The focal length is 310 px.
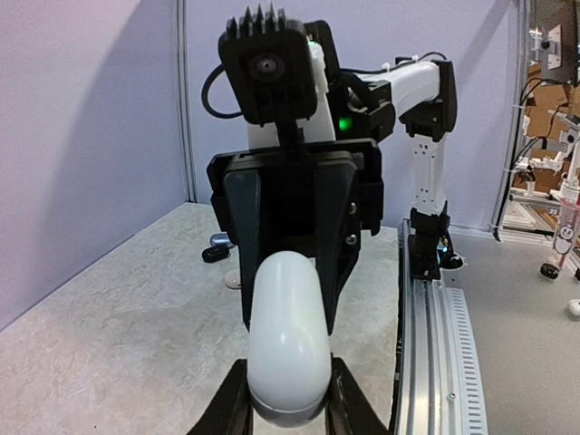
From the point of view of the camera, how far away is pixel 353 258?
170 mm

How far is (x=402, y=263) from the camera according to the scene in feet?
2.238

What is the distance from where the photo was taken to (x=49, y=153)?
1.738 feet

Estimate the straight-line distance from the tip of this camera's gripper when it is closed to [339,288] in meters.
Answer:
0.062

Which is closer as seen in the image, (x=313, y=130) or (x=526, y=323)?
(x=313, y=130)

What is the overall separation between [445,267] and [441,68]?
45.1cm

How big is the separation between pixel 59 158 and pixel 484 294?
38.33 inches

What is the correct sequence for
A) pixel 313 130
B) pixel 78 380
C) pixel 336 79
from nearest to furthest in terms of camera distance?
pixel 313 130 → pixel 336 79 → pixel 78 380

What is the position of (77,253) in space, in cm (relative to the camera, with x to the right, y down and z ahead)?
(-51.6, 9.9, 63.6)

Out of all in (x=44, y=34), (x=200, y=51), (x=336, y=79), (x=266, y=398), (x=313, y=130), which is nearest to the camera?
(x=266, y=398)

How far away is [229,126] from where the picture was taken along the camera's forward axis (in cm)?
95.6

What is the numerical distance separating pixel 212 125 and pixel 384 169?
566mm

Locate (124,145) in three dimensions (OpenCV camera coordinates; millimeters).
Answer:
(-446, -185, 753)

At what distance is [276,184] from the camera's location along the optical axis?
0.164 metres

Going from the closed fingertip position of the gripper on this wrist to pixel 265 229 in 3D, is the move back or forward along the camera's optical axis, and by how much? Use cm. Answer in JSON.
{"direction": "forward", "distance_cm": 6.3}

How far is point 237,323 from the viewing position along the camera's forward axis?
50.7 centimetres

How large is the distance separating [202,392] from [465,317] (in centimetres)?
47.0

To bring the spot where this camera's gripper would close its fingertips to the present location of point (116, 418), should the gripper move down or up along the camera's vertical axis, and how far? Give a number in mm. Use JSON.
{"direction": "down", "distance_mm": 225}

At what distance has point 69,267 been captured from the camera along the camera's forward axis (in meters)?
0.611

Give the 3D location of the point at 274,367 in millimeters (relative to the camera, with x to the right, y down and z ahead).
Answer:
(-3, 41, 74)

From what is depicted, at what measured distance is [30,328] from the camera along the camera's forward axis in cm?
43.1

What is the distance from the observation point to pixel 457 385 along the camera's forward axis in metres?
0.357

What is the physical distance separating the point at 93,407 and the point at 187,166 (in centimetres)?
85.3

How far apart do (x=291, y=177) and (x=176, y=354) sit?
1.330 feet

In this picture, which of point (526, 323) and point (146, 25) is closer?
point (526, 323)

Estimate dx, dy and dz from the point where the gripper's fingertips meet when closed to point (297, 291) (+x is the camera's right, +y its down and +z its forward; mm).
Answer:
(3, -28, 3)

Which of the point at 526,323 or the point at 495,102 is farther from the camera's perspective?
the point at 495,102
